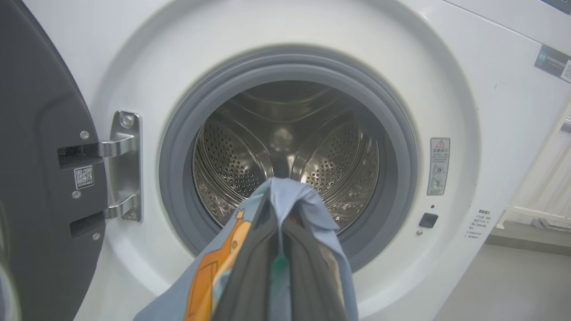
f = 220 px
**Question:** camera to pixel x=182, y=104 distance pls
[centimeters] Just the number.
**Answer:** 21.7

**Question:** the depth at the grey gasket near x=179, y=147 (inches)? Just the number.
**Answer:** 9.1

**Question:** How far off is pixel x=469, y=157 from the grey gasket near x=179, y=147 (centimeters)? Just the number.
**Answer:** 33.3

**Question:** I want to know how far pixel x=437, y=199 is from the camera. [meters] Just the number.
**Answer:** 0.279

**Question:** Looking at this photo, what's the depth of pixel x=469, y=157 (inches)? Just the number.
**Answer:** 9.9

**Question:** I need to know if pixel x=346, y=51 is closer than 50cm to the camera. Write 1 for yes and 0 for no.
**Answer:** 1

